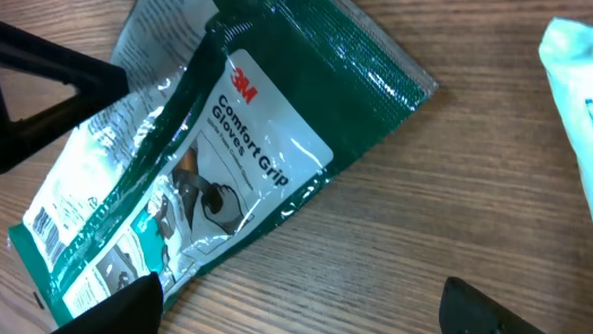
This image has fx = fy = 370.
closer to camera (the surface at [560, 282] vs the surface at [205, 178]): The surface at [560, 282].
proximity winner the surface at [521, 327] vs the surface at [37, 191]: The surface at [521, 327].
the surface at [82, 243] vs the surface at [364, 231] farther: The surface at [82, 243].
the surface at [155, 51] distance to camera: 182mm.
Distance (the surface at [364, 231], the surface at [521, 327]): 94mm.
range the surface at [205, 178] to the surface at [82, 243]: 129mm.
